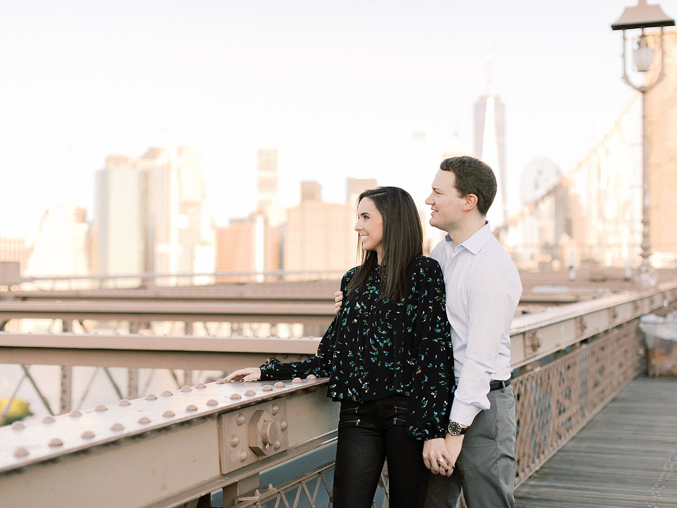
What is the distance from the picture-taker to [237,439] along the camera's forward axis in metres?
1.91

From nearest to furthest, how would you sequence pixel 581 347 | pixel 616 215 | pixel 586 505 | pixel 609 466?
pixel 586 505 → pixel 609 466 → pixel 581 347 → pixel 616 215

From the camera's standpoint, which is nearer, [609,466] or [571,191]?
[609,466]

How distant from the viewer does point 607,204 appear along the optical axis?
1682 inches

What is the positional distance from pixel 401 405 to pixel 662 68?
1190 cm

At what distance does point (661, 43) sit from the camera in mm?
12141

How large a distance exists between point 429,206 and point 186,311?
202 inches

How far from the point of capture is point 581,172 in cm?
4366

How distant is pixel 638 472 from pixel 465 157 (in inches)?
125

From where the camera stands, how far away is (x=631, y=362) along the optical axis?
28.4 feet

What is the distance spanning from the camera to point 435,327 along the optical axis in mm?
2143

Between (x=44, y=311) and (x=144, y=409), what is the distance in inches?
255

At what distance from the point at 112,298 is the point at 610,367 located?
7144 millimetres

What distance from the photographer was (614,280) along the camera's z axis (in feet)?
55.5

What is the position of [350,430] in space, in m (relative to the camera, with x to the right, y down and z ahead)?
(0.03, 0.49, 2.21)

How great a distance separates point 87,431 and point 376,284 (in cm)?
102

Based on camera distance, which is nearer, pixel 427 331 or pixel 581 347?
pixel 427 331

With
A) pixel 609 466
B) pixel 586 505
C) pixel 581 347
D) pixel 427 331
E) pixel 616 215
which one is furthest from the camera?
pixel 616 215

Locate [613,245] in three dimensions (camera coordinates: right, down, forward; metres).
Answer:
(11.14, -0.35, 32.62)

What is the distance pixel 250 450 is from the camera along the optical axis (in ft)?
6.48

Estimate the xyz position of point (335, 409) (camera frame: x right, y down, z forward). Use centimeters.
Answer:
(-1, 48, 248)

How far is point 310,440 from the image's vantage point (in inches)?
90.2

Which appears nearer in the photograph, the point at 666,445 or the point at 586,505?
the point at 586,505
